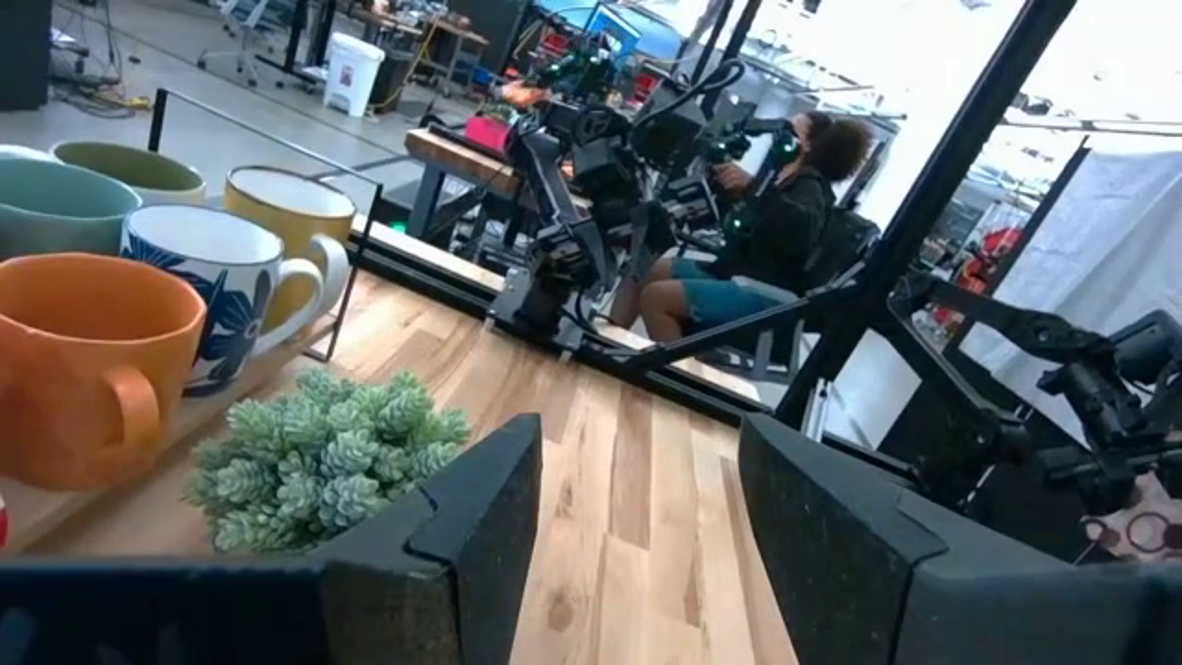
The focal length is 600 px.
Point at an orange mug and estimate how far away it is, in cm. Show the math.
Location: (100, 314)
Opposite edges: (103, 257), (103, 486)
Size in pixels = 486 - 257 = 229 px
Actual size: about 12.2 cm
Distance from the camera = focal length * actual size / size in pixels = 600 * 12.2 / 229 = 32.0 cm
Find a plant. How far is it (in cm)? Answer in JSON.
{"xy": [325, 453], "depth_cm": 28.4}
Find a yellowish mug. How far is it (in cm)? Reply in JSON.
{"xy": [298, 205], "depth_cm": 44.3}
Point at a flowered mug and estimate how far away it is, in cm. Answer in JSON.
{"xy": [194, 241], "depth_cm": 35.8}
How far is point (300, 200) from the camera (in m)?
0.451
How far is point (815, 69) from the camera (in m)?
4.147
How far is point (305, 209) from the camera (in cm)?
43.8
